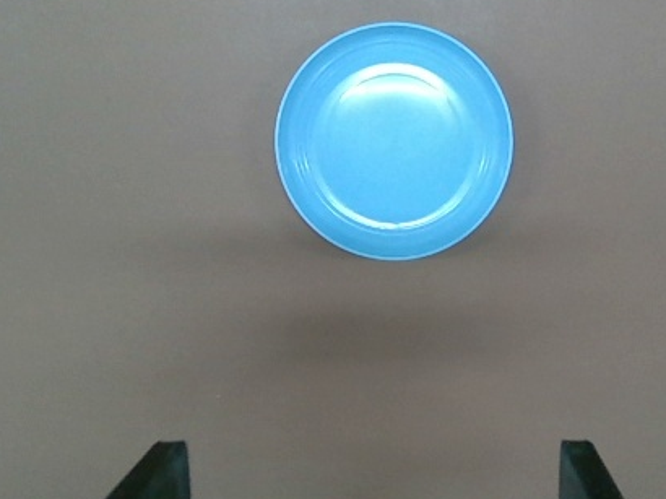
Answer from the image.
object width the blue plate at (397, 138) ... 20.1 cm
